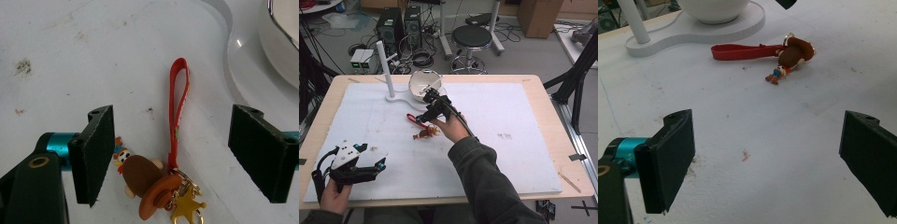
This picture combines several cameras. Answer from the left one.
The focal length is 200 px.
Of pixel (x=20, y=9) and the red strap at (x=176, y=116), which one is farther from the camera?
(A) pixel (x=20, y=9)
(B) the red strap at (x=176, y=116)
A
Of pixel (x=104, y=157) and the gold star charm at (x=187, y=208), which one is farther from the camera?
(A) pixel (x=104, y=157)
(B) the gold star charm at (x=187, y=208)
B
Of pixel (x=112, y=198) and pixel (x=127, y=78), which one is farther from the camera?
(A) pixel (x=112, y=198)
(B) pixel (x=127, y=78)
B
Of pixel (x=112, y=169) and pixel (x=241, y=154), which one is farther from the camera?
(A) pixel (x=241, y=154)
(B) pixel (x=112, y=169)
B
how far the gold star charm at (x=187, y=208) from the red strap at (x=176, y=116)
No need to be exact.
3 inches
